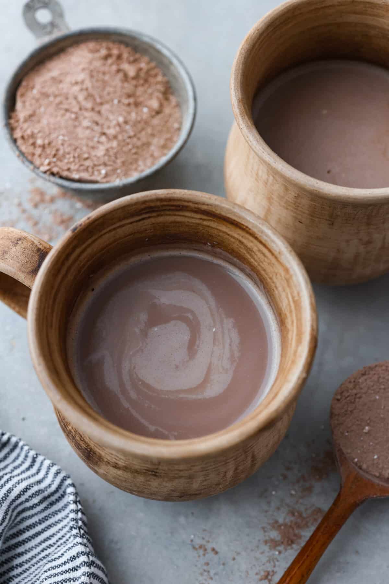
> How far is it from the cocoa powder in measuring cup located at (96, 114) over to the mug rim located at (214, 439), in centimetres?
17.0 cm
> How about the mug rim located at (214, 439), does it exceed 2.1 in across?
yes
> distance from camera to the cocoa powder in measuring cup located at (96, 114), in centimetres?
39.0 cm
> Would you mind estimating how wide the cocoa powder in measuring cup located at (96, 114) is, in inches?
2.7 in
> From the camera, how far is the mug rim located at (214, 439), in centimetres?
27.2 cm
